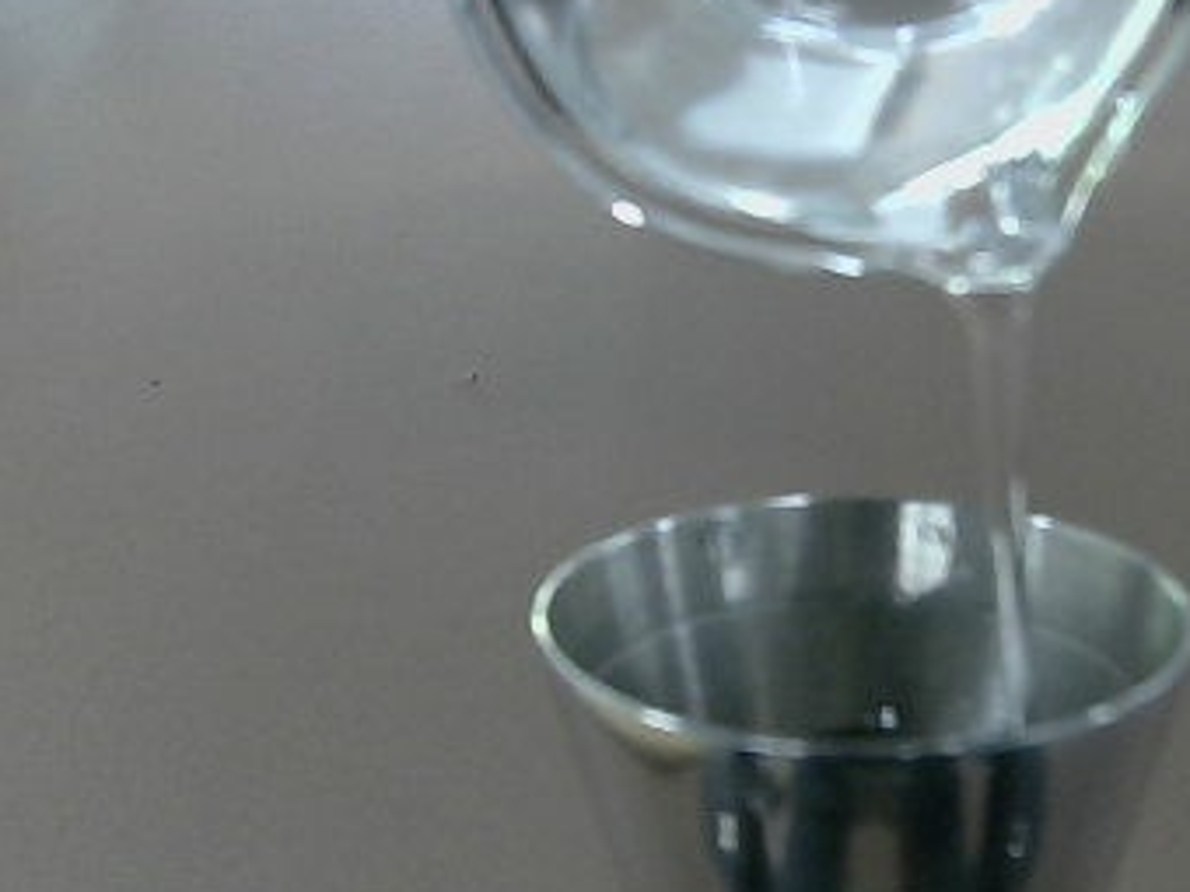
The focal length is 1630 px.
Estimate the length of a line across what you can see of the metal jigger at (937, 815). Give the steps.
Physical span ≈ 4.0 cm
Opposite edges: (600, 815), (1132, 815)
Span in the image = 1132 − 600 = 532 px
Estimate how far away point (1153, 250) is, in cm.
46.1
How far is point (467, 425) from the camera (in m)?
0.43
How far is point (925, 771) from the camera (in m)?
0.11
